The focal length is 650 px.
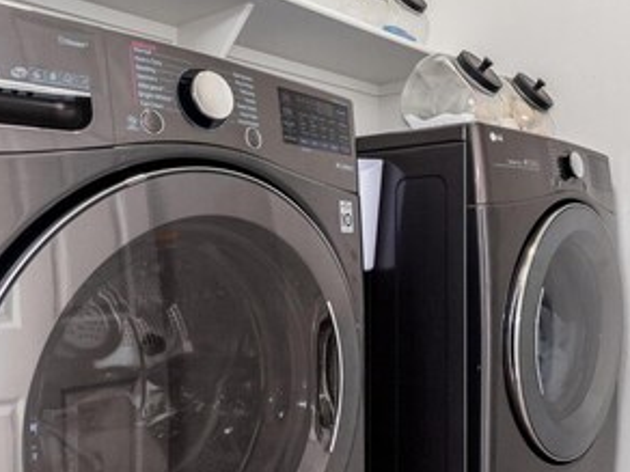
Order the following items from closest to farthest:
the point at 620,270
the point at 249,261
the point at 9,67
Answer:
the point at 9,67 < the point at 249,261 < the point at 620,270

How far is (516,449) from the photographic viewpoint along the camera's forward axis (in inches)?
47.8

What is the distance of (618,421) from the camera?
5.18ft

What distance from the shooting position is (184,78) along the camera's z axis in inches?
35.7

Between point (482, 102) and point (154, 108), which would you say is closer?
point (154, 108)

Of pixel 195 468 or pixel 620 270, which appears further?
pixel 620 270

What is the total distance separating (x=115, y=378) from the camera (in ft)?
2.76

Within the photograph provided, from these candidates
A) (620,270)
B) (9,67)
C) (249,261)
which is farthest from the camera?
(620,270)

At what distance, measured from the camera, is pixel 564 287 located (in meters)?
1.39

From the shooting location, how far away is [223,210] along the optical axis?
2.93 ft

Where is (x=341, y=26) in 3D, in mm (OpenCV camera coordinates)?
(77, -532, 1672)

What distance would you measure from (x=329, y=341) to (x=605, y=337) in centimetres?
79

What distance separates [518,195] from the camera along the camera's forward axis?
1255 mm

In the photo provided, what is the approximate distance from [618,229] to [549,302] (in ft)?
1.33

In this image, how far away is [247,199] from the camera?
92 centimetres

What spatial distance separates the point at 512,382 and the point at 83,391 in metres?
0.75

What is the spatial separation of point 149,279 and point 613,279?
1129mm

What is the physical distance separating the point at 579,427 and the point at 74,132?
3.80ft

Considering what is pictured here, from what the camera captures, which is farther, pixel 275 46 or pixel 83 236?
pixel 275 46

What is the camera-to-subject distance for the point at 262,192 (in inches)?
37.2

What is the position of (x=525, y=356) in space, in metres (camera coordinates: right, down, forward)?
(0.41, 0.24, 1.21)

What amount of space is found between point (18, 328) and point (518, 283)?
85 cm

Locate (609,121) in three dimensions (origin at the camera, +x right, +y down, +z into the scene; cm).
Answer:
(79, -31, 162)
